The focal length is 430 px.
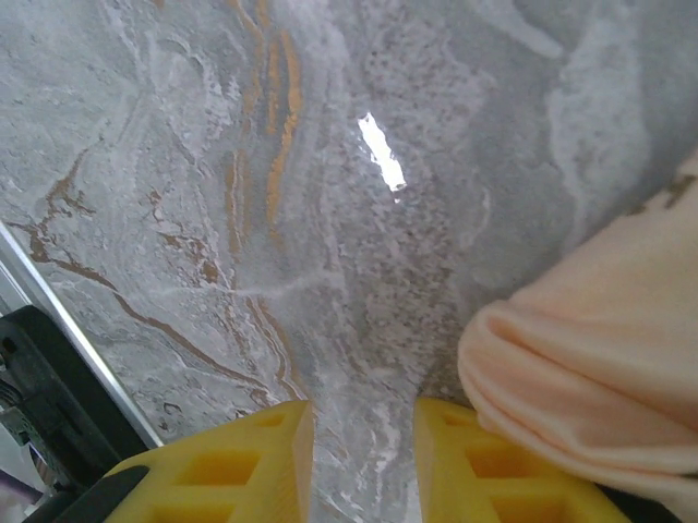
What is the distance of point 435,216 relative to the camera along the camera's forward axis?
2.87 inches

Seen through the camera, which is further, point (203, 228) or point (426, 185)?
point (203, 228)

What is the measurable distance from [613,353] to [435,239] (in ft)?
0.10

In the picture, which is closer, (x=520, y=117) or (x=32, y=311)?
(x=520, y=117)

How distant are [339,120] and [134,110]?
5.1 centimetres

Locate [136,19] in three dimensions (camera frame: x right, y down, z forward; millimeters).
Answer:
(-43, -48, 83)

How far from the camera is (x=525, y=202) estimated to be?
0.07 meters

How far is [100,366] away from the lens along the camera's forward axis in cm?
15.2

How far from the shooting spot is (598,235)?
0.202ft

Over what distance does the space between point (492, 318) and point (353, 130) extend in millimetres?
39

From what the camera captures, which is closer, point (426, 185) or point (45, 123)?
point (426, 185)

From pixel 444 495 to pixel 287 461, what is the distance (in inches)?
0.97

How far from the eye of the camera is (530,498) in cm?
5.7

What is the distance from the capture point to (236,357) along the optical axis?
114mm

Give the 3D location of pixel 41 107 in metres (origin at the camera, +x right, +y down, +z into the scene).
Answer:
(-0.078, -0.039, 0.106)

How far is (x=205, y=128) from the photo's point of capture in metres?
0.09

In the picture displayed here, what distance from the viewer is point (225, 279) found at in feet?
0.34
